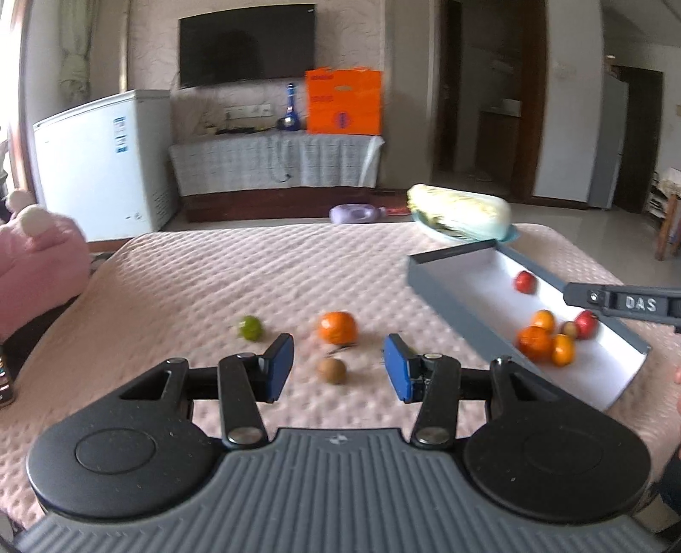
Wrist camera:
What is the distance between the camera and the green fruit at x=249, y=325? [centimeters] Roughly is fine. 32 cm.
Does the orange fruit at x=336, y=329 have a width larger than 2 cm? (yes/no) Yes.
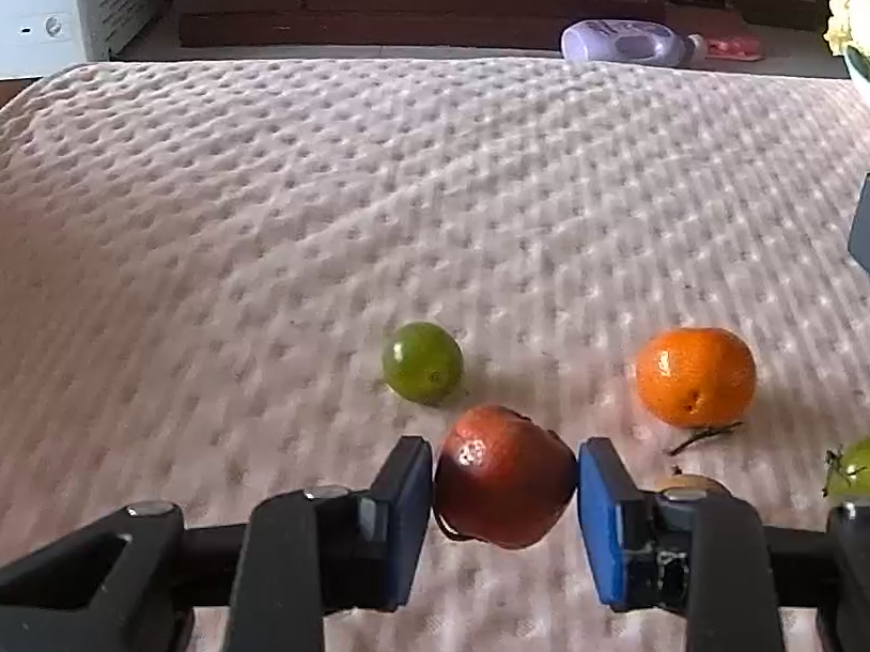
What is the distance between the camera and the pink quilted table cover? [centimeters] Roughly is fine. 31 cm.
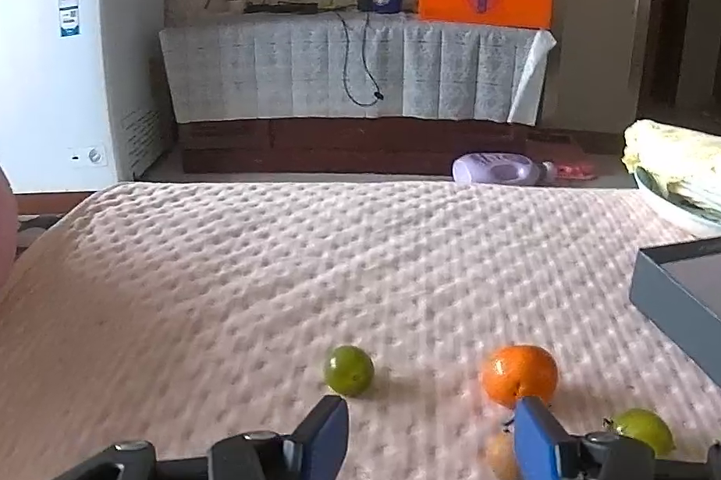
What is the distance between the camera and the green fruit at x=349, y=370? [centimeters] Roughly is fine. 31 cm.
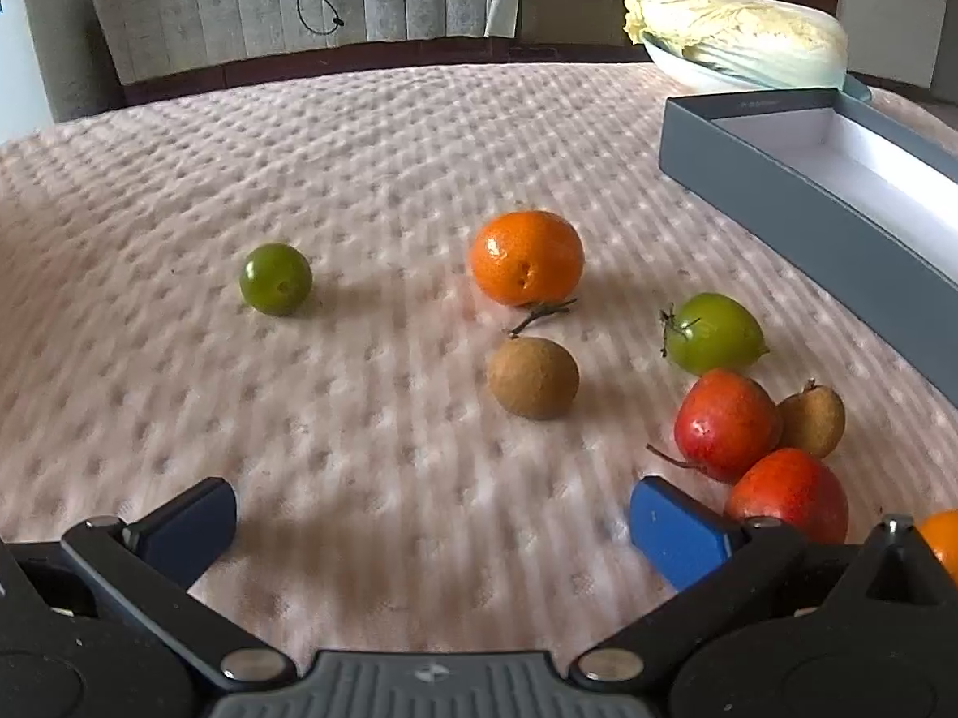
What is the distance between the camera and the brown fruit at x=532, y=378? [centimeters] Roughly is fine. 17 cm.
